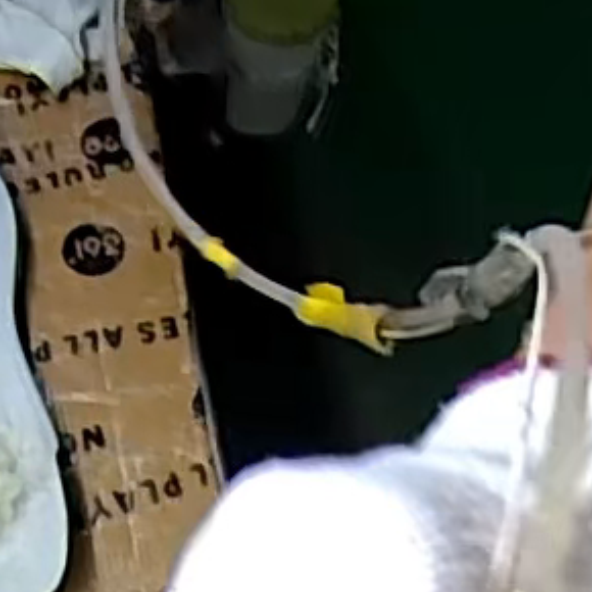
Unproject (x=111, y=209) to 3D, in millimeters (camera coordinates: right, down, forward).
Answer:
(-101, -47, 680)

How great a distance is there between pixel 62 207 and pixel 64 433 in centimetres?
13.0

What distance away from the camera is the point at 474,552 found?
0.648 feet

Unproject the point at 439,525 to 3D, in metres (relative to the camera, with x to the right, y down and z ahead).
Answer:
(0.022, 0.036, 0.195)

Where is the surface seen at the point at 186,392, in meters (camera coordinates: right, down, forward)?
(-0.056, 0.050, 0.639)

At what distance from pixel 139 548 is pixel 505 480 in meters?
0.41

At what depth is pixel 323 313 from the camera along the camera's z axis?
49.7cm

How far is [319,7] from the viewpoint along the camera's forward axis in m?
0.78

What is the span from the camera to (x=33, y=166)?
683 millimetres

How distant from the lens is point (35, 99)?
694 mm

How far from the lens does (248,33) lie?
794 mm

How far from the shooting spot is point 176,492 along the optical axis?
617 mm

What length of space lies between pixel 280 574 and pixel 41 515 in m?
0.40

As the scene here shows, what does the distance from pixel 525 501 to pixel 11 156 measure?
520mm

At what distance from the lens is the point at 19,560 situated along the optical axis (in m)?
0.57

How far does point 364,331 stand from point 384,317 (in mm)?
13

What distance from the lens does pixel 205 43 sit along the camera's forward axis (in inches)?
31.43
